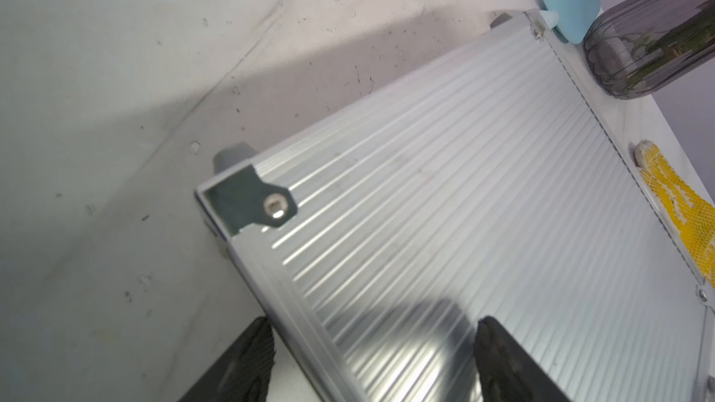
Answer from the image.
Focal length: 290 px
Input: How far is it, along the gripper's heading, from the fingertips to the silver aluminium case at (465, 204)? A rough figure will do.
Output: 3 cm.
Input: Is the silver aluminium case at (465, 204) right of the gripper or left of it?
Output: Right.
